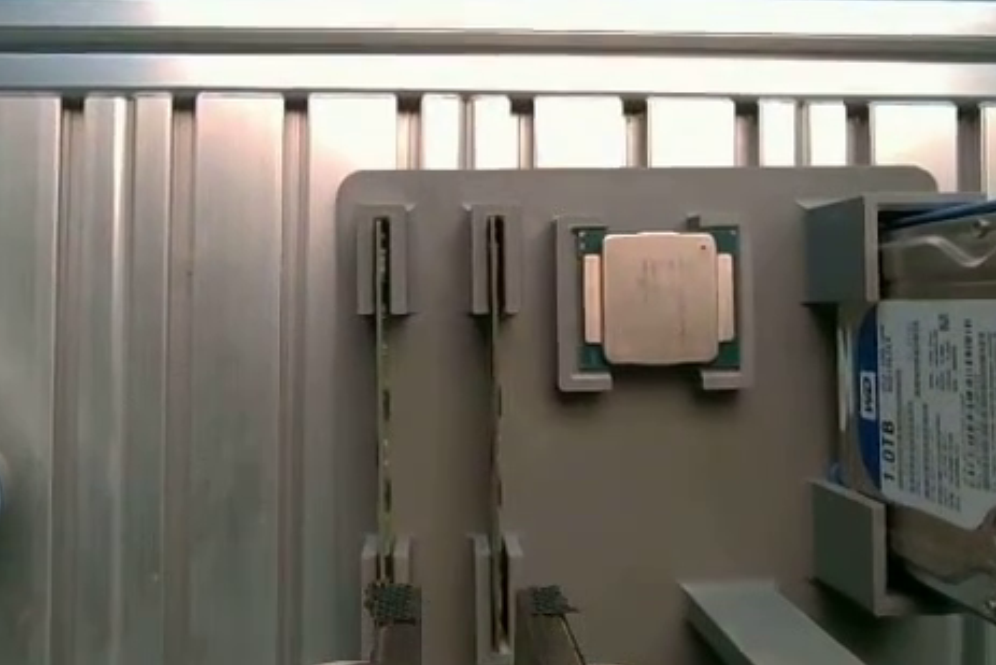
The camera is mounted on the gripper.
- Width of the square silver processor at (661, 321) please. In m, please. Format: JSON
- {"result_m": 0.037}
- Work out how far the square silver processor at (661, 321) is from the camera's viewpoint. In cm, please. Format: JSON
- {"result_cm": 27.5}
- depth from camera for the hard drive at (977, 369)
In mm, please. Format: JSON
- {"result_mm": 211}
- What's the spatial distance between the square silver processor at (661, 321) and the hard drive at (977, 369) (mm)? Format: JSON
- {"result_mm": 90}
